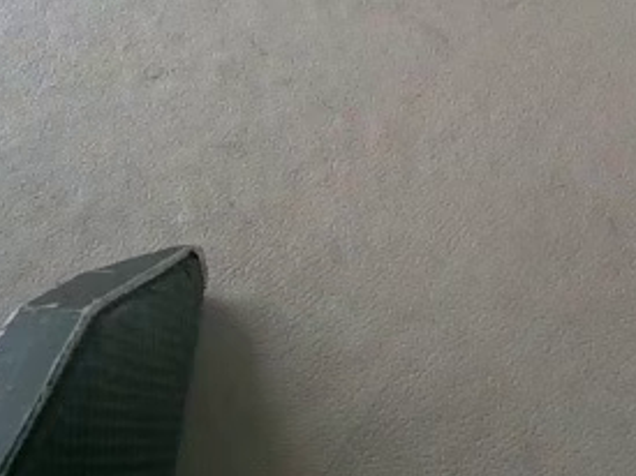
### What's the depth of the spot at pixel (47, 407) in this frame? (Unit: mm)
Estimated at 68 mm.

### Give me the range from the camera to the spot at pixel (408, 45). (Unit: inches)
Approximately 5 in.

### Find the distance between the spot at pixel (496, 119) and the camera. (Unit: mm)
That's 122 mm.

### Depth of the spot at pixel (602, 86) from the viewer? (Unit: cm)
About 13 cm from the camera.

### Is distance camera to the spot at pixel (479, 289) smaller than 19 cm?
yep

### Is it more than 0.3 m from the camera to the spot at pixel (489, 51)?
nope

